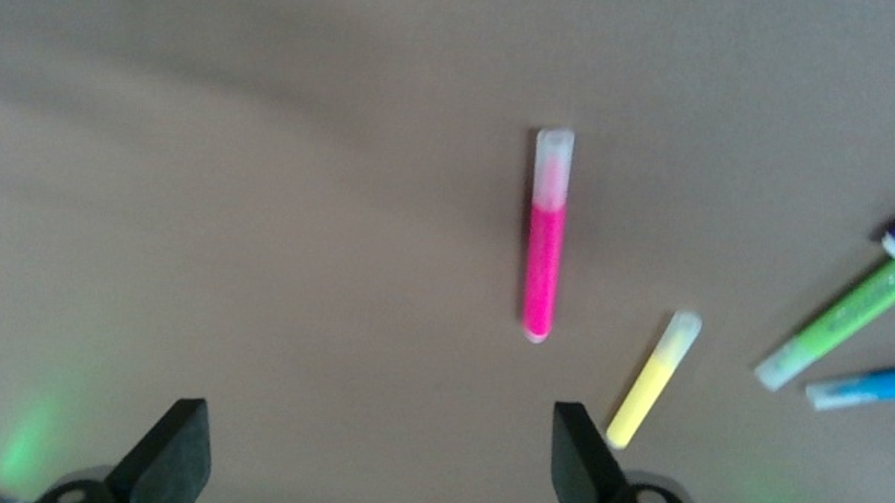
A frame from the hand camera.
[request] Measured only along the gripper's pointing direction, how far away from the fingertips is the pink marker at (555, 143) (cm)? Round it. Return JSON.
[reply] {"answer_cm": 9}
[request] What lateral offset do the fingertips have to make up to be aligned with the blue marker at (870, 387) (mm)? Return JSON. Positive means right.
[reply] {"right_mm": 288}
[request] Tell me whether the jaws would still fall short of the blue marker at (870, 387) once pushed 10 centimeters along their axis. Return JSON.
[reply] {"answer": true}
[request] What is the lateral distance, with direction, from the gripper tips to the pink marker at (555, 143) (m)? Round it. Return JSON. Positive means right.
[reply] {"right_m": 0.07}
